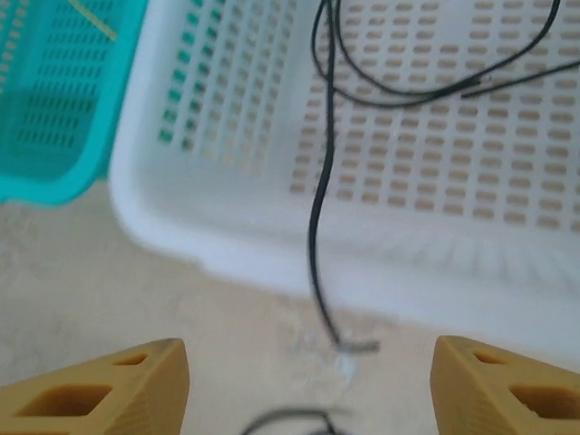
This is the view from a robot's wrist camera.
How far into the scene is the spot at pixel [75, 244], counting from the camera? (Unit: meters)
approx. 0.349 meters
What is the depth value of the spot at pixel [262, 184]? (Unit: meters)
approx. 0.273 meters
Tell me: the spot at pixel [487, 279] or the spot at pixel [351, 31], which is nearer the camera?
the spot at pixel [487, 279]
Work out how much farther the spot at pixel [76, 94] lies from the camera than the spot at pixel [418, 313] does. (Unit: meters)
approx. 0.222 meters
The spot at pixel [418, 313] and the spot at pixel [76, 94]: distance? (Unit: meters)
approx. 0.342 meters
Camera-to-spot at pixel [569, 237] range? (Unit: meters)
approx. 0.216 meters
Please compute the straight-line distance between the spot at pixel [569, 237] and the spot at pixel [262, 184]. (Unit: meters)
approx. 0.172 meters
